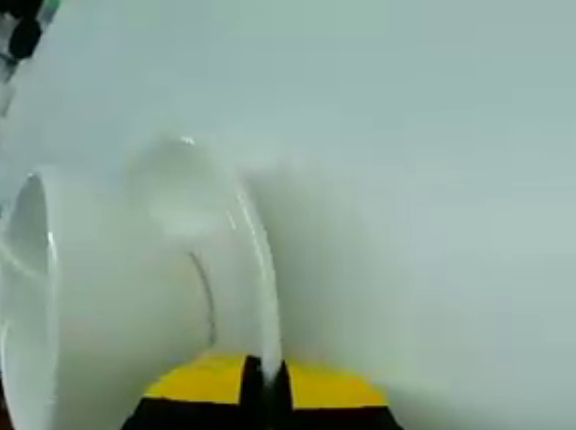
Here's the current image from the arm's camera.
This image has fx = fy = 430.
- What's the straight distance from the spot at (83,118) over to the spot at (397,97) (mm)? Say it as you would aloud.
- Three hundred fifty-six millimetres.
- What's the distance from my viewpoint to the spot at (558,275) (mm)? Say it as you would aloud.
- Ninety-one millimetres.
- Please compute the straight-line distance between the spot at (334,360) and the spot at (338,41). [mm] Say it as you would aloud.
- One hundred twenty-two millimetres.
